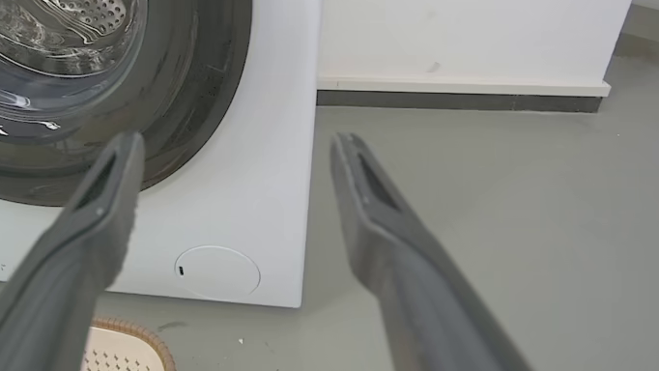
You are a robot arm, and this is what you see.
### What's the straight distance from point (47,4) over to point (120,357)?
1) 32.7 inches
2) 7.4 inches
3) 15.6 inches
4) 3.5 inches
3

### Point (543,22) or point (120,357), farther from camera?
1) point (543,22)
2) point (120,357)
1

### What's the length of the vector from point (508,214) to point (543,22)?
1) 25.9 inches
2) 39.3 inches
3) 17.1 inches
3

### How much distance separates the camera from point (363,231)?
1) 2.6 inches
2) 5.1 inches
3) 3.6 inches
3

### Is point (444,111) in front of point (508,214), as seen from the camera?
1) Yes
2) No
2

